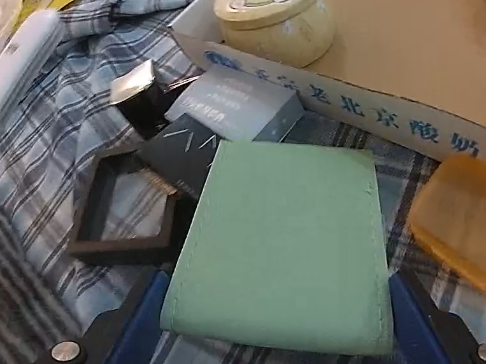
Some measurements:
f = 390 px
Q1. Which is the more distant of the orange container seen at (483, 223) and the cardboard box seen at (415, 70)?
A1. The cardboard box

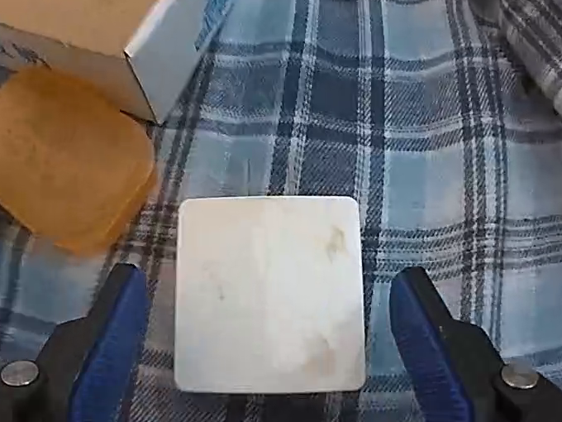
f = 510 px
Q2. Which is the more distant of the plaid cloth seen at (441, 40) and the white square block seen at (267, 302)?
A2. The plaid cloth

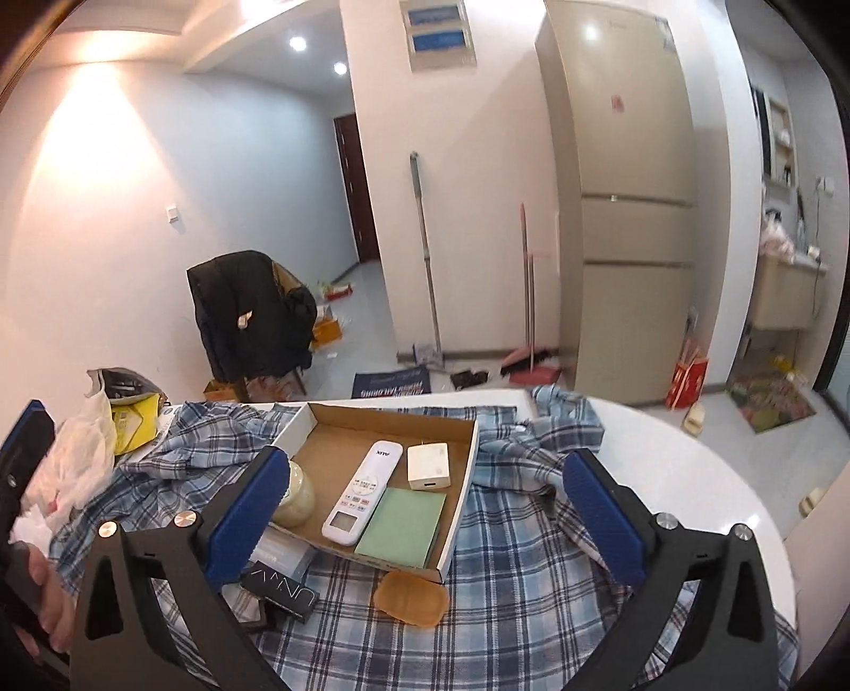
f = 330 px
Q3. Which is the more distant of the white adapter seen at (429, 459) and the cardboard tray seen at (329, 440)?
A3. The cardboard tray

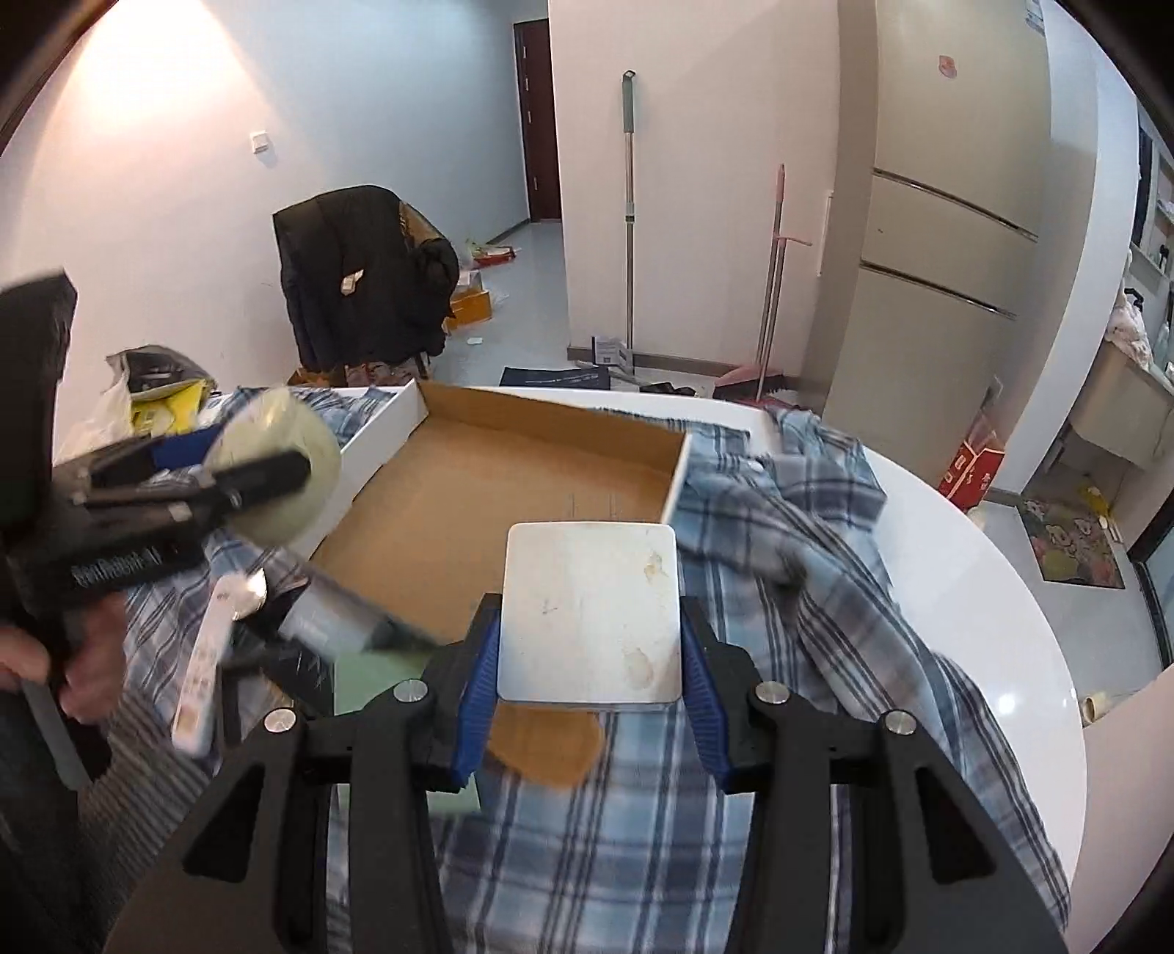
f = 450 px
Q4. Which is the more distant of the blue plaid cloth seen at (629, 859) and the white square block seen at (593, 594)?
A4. The blue plaid cloth

